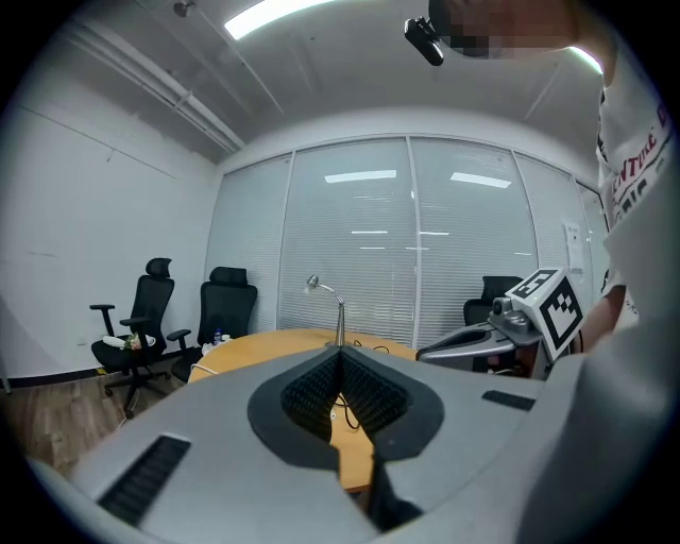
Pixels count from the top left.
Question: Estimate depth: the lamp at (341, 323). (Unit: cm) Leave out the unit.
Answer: 75.6

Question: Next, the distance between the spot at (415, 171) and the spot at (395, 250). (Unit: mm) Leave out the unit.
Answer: 679

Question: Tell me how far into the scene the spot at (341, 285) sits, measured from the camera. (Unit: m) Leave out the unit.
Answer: 1.168

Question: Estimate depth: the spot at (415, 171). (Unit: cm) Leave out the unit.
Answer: 108.9

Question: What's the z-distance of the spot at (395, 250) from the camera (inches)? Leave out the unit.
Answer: 42.9

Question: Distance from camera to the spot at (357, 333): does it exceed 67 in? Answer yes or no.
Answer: no

